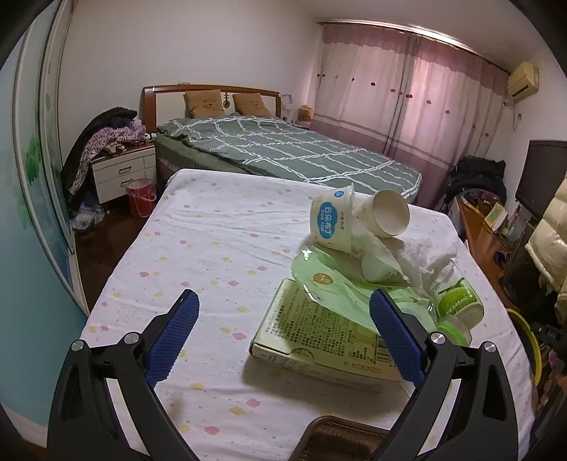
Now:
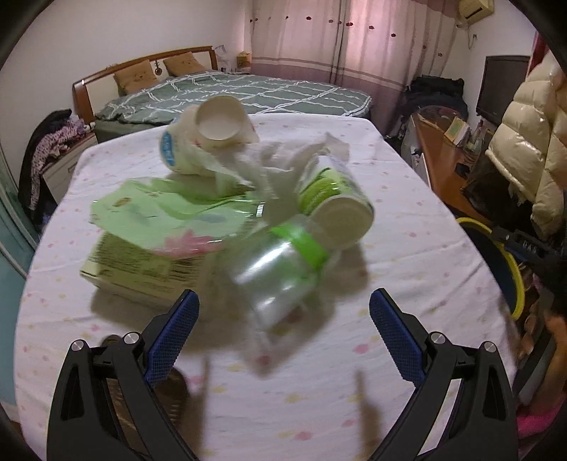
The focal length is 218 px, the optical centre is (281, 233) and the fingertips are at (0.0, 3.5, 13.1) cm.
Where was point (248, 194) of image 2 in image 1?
[410, 289]
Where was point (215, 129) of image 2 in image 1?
[388, 223]
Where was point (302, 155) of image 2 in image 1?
[440, 260]
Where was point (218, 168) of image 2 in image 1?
[387, 261]
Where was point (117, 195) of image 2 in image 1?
[311, 268]
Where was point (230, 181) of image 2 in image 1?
[389, 272]
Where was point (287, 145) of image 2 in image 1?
[424, 247]
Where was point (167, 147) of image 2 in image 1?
[328, 219]
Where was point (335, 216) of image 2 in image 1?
[466, 317]
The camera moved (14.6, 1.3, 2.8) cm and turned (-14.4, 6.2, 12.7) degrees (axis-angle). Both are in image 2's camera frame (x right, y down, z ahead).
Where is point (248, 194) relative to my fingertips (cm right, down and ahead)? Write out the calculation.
Match in image 1: (410, 289)
Lens distortion: too large to triangulate
Depth by eye ≈ 18.3 cm
Right of the camera = (x - centre x) × depth / focal length = (248 - 281) × 18.3 / 218 = -2.8 cm
Down from the camera = (y - centre y) × depth / focal length = (194 - 233) × 18.3 / 218 = -3.3 cm
From the fingertips = (right, down, depth) - fingertips = (-2.8, -3.3, 18.3) - (0.0, 3.5, 13.1) = (-2.8, -6.8, 5.2) cm
Would the fingertips close on that exact spot? no
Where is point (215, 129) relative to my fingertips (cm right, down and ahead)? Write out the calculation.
Match in image 1: (388, 223)
Lens distortion: too large to triangulate
Depth by eye ≈ 18.9 cm
Right of the camera ≈ -6.4 cm
Down from the camera ≈ -10.1 cm
From the fingertips = (right, down, depth) - fingertips = (-6.4, -10.1, 18.9) - (0.0, 3.5, 13.1) = (-6.4, -13.6, 5.8) cm
Would the fingertips close on that exact spot? no
